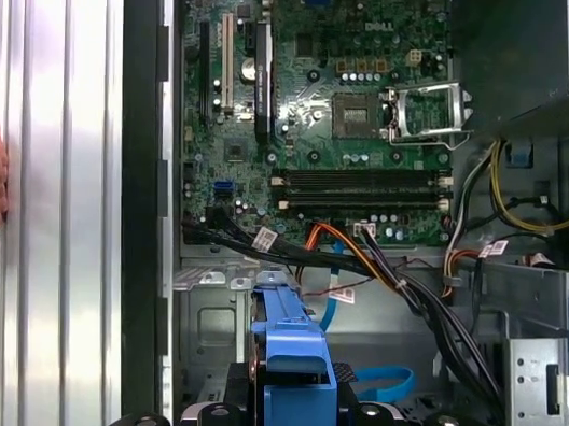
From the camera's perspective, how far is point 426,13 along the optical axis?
0.408 metres

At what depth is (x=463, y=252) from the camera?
0.377 metres

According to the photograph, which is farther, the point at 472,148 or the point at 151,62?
the point at 472,148

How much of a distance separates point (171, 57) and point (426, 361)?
34.9 centimetres

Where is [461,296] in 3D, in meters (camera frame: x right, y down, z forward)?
(0.147, 0.070, 0.363)

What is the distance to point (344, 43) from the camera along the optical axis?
1.319ft

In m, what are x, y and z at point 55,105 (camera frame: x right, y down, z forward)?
(-0.223, -0.104, 0.402)

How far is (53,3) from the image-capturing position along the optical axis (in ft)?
1.333

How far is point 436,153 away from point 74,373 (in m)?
0.398

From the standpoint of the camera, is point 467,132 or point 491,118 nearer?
point 491,118

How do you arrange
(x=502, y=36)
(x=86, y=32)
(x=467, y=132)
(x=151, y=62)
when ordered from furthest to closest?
1. (x=86, y=32)
2. (x=467, y=132)
3. (x=502, y=36)
4. (x=151, y=62)

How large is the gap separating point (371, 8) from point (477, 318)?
29.0cm

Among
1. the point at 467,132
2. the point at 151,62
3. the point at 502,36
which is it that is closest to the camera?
the point at 151,62

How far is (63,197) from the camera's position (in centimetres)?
39.8

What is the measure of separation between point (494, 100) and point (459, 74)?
66 millimetres

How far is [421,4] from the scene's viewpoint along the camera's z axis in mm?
408

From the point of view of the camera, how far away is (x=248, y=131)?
15.48 inches

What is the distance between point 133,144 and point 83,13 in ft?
0.868

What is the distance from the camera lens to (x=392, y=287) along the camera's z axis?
0.339m

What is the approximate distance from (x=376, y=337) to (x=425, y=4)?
0.317 metres

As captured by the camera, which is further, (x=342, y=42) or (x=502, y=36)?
(x=342, y=42)

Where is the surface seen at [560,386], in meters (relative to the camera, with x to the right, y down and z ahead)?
(0.158, 0.100, 0.251)

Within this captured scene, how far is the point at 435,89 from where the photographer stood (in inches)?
15.70
